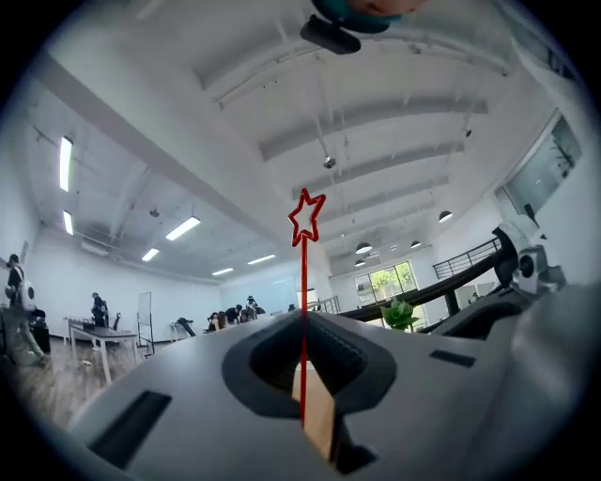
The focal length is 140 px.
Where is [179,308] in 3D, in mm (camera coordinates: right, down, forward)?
(-4865, 2748, 4364)

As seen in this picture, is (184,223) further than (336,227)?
No

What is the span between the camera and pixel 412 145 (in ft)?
8.257

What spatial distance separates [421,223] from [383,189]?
12.397 ft

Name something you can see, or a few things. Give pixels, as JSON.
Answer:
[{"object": "star stick", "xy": [302, 311]}]

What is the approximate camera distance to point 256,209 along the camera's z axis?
1.777 m

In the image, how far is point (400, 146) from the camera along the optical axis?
8.409 feet

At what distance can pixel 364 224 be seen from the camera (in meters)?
5.434

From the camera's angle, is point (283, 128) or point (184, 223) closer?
point (283, 128)

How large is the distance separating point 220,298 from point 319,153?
24.228 feet

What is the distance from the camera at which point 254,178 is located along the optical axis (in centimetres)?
191.5

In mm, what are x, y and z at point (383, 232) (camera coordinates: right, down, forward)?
(3817, -370, 5990)

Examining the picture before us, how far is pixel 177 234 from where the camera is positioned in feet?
8.304

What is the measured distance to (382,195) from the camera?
4226 mm

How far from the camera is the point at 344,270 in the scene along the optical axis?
6393mm

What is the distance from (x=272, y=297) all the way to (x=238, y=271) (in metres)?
2.079

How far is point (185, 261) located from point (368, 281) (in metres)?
8.101

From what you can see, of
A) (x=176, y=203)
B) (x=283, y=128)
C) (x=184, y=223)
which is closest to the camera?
(x=283, y=128)
